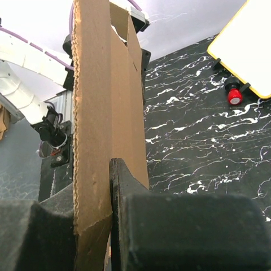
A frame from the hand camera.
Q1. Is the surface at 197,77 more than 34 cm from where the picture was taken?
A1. Yes.

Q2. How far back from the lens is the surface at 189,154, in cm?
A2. I'd say 58.7 cm.

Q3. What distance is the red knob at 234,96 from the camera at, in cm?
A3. About 61.4 cm.

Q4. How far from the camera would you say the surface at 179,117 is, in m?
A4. 0.675 m.

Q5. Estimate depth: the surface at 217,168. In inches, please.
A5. I'd estimate 21.2 in.

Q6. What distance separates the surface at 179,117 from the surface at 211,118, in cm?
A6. I'd say 9.0 cm.

